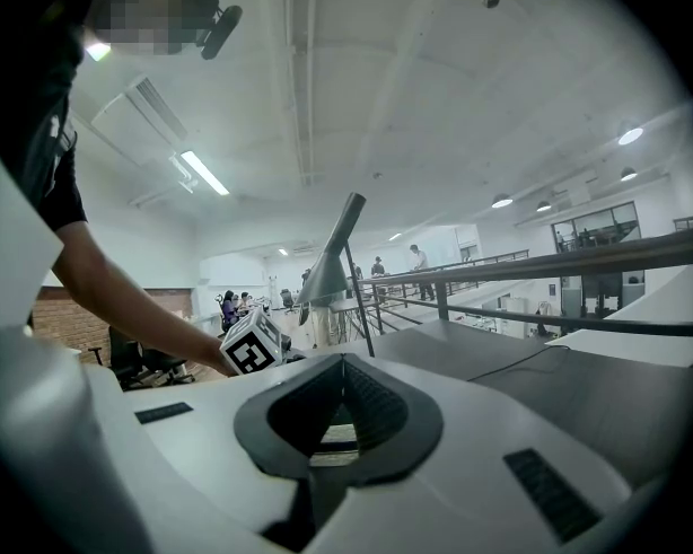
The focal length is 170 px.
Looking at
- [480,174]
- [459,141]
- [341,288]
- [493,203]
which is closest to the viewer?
[341,288]

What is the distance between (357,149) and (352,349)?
3.53 meters

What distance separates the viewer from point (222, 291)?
4.14 metres

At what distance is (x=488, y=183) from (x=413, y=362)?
563.6 centimetres

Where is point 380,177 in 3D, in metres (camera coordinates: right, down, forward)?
(0.674, -1.931, 3.003)

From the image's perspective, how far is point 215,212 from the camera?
10.950 ft

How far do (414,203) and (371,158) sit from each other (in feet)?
5.02

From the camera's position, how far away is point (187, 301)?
119.52 inches

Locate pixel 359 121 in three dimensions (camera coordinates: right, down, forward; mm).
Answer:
(220, -2545, 2193)

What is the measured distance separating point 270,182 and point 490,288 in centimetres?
680.1

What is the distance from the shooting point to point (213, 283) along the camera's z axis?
12.461ft

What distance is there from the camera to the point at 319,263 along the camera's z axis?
0.41 m

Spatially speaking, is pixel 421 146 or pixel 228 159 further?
pixel 421 146

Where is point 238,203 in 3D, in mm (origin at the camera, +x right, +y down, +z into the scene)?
(-2537, -1722, 3425)

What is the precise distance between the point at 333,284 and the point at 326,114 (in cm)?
293.5

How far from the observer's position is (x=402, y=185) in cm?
375.7

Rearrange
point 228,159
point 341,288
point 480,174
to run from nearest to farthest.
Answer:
point 341,288, point 228,159, point 480,174

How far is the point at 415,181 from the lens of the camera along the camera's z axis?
376.9 cm

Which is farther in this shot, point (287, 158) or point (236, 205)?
point (236, 205)

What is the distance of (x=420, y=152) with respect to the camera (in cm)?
305.4

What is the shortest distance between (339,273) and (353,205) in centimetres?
16.6

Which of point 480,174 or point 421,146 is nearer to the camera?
point 421,146

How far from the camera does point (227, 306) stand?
123.65 inches
